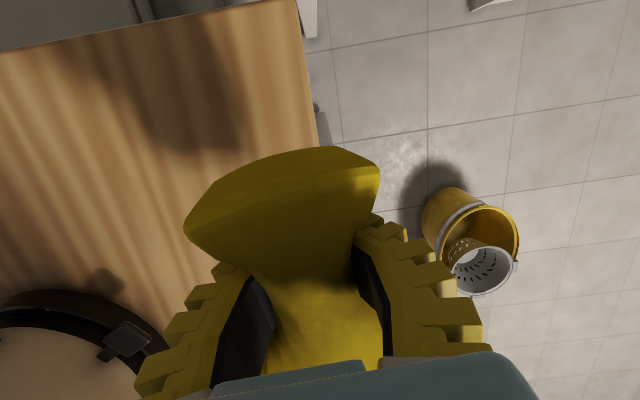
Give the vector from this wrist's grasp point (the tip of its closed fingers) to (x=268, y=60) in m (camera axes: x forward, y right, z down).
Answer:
(0.032, -0.030, -0.108)

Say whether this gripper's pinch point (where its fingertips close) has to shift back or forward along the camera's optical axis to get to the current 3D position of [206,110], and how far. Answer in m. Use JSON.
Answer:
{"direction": "forward", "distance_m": 0.044}

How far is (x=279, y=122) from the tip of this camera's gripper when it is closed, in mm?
91

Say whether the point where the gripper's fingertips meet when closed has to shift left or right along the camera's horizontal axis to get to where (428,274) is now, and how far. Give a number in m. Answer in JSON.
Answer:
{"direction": "right", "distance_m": 0.033}

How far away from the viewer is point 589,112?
3.389ft

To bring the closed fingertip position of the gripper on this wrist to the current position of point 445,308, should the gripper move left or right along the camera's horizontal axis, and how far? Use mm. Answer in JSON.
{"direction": "right", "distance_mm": 33}

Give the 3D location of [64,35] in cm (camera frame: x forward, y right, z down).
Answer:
(57.5, -54.4, -35.1)

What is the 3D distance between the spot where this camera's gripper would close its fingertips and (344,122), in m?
0.961

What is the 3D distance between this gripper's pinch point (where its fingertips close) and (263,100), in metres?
0.102

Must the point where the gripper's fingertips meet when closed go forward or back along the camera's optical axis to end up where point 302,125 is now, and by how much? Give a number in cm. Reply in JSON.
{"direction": "forward", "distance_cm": 4.9}

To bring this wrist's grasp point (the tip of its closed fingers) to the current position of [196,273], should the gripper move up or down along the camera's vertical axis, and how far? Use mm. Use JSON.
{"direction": "down", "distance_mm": 45}

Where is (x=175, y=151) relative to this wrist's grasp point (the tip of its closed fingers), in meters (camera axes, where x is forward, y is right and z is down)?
(0.055, -0.101, -0.054)

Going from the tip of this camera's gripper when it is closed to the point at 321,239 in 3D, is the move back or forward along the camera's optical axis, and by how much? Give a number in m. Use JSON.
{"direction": "back", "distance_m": 0.055}

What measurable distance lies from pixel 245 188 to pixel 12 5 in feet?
2.457

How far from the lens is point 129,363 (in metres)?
0.239

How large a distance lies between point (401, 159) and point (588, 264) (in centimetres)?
111.4

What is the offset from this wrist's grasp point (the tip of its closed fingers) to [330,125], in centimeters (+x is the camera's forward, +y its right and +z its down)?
(90.6, 4.4, -30.8)

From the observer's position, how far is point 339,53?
0.947 m

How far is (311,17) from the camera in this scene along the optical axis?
63.7cm

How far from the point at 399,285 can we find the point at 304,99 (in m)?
0.143
